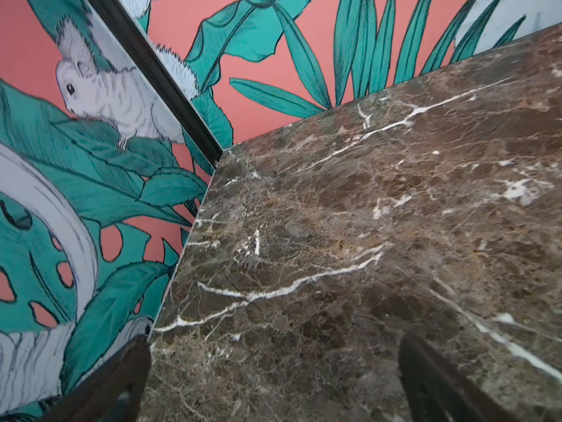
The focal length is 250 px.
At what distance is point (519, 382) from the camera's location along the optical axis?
156 mm

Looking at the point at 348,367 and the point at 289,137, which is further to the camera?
the point at 289,137

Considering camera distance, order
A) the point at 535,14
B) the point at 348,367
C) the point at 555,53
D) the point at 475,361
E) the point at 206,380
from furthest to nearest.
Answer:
the point at 535,14 → the point at 555,53 → the point at 206,380 → the point at 348,367 → the point at 475,361

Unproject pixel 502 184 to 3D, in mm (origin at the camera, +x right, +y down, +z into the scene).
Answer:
(202, -23, 232)

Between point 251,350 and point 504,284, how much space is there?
0.694ft

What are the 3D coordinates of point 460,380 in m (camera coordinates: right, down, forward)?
(0.050, 0.044, 0.072)

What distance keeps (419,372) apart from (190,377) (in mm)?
238

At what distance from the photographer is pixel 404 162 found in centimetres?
30.1

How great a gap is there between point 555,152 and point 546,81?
0.11m

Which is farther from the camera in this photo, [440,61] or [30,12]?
[440,61]

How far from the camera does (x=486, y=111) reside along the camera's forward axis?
11.53 inches

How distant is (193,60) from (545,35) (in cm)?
53.4

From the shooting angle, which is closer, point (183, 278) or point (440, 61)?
point (183, 278)

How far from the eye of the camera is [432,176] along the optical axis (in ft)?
0.89

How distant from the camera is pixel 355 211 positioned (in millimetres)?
289

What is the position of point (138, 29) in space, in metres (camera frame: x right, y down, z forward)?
(-0.260, -0.311, 0.447)

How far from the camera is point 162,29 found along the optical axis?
17.50 inches

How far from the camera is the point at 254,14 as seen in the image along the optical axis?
41.2 centimetres

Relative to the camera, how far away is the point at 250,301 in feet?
0.91

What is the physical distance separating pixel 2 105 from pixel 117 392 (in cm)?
36.5

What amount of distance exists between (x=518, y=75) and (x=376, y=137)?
16.8 centimetres

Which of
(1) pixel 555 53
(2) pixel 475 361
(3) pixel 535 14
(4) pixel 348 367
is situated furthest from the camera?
(3) pixel 535 14

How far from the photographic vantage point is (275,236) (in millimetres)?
319
